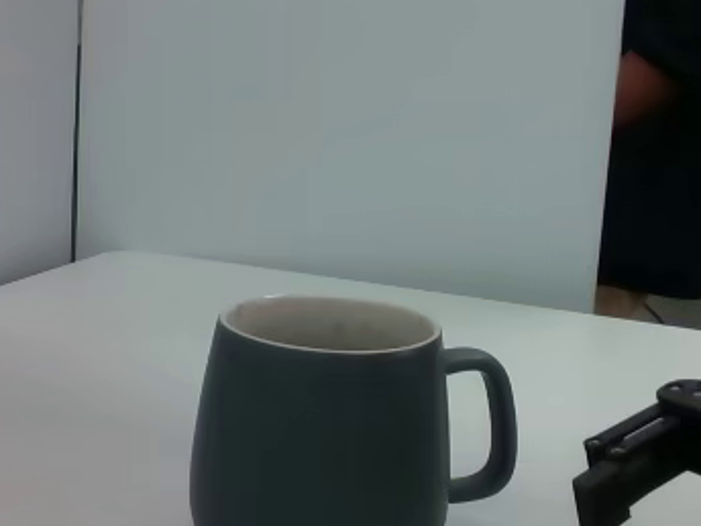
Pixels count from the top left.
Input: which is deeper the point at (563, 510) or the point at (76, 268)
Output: The point at (76, 268) is the more distant one.
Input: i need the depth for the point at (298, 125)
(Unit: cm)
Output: The camera is 94.0cm from the point at (298, 125).
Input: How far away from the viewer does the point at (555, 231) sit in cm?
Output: It's 91.4cm away.
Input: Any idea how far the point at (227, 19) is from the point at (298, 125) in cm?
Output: Roughly 9.7cm in a straight line.
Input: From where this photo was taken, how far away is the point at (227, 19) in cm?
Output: It's about 93.4cm away.
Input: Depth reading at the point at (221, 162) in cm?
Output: That's 96.1cm.
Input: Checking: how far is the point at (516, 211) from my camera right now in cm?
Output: Close to 91.7cm.
